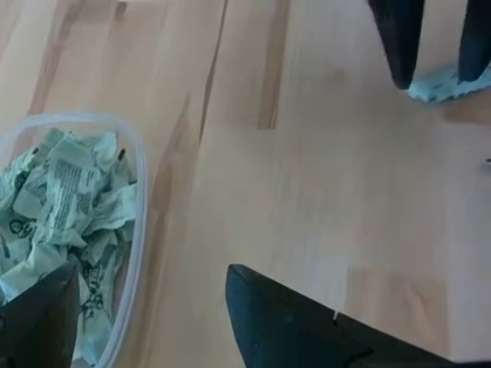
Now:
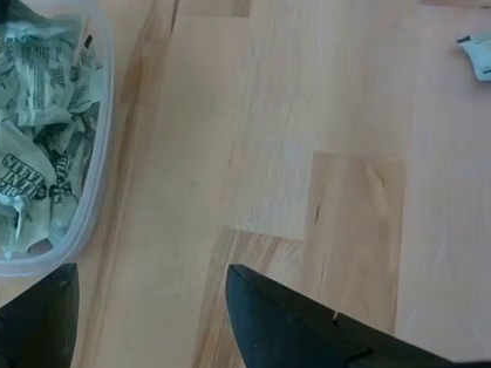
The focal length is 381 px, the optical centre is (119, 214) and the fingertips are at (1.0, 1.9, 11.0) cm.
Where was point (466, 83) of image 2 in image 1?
out of view
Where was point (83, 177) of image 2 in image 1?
[117, 285]
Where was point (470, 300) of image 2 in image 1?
out of view
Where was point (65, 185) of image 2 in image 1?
[96, 297]
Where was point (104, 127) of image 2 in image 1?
[139, 234]
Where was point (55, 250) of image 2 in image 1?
out of view
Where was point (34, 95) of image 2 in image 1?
[58, 214]
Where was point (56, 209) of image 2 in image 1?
[88, 324]
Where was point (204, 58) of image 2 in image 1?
[233, 167]
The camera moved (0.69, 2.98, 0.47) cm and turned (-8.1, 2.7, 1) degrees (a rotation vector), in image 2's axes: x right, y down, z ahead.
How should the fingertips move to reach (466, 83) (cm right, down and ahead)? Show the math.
Same point in image 1: out of view, so can't triangulate
Depth by eye: about 19.0 cm
Right of the camera: about 17.6 cm
Down from the camera: about -6.6 cm
Offset = (right, down, depth) - fingertips = (17.6, -6.6, 19.0) - (1.0, 1.9, 11.0) = (16.6, -8.5, 8.0) cm
Between the fingers? no
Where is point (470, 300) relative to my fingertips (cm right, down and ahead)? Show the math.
Same point in image 1: out of view, so can't triangulate
Depth by eye: about 16.9 cm
Right of the camera: about 15.8 cm
Down from the camera: about 3.9 cm
Offset = (right, down, depth) - fingertips = (15.8, 3.9, 16.9) - (1.0, 1.9, 11.0) = (14.8, 2.0, 5.9) cm
Between the fingers? no
